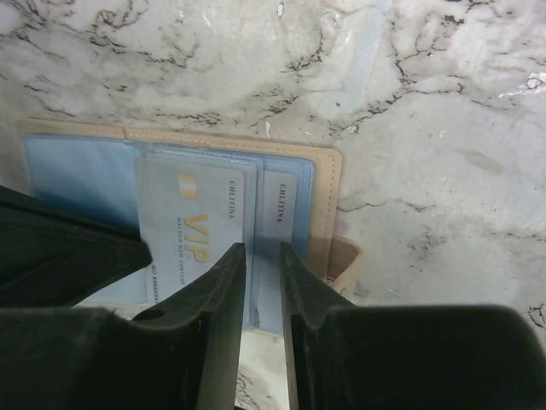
How far to go forward till I'm level with the pale VIP credit card at (x=190, y=202)? roughly 0.022m
How big is the gap between the gripper tips and the beige cover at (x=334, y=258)? roughly 0.036m
In this picture, the pale VIP credit card at (x=190, y=202) is left of the gripper or right? left
